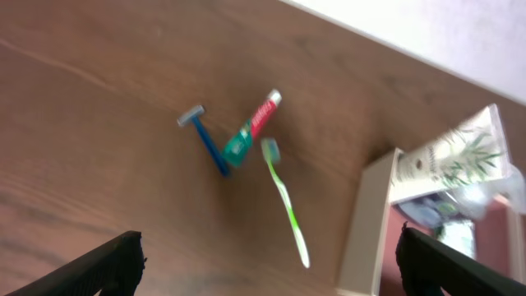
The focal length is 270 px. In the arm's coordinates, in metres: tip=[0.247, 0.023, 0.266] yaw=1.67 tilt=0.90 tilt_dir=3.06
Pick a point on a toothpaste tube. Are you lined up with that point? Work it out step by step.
Toothpaste tube: pixel (238, 146)
Where the gripper would land if lowered vertically: (213, 261)
Gap right in the image ≈ 0.023 m
Gap up in the image ≈ 0.161 m
Image right, in the arm's axes = (cos(yaw), sin(yaw)) = (cos(1.67), sin(1.67)) = (-0.099, 0.995)
Image up, in the arm's axes = (-sin(yaw), cos(yaw)) = (-0.995, -0.099)
Move = gap right · image right + gap up · image up = 0.023 · (-0.099, 0.995) + 0.161 · (-0.995, -0.099) = (-0.162, 0.007) m
Goal = tip + move = (0.247, 0.023) + (-0.162, 0.007) = (0.085, 0.030) m
Length of the move = √((-0.162)² + 0.007²) = 0.162 m
Lined up (within 0.02 m)? 0.162 ≥ 0.02, so no
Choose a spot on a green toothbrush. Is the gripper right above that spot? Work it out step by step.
Green toothbrush: pixel (269, 145)
Where the gripper would land if lowered vertically: (213, 261)
Gap right in the image ≈ 0.070 m
Gap up in the image ≈ 0.168 m
Image right, in the arm's axes = (cos(yaw), sin(yaw)) = (cos(1.67), sin(1.67)) = (-0.099, 0.995)
Image up, in the arm's axes = (-sin(yaw), cos(yaw)) = (-0.995, -0.099)
Move = gap right · image right + gap up · image up = 0.070 · (-0.099, 0.995) + 0.168 · (-0.995, -0.099) = (-0.174, 0.053) m
Goal = tip + move = (0.247, 0.023) + (-0.174, 0.053) = (0.073, 0.076) m
Length of the move = √((-0.174)² + 0.053²) = 0.182 m
Lined up (within 0.02 m)? 0.182 ≥ 0.02, so no
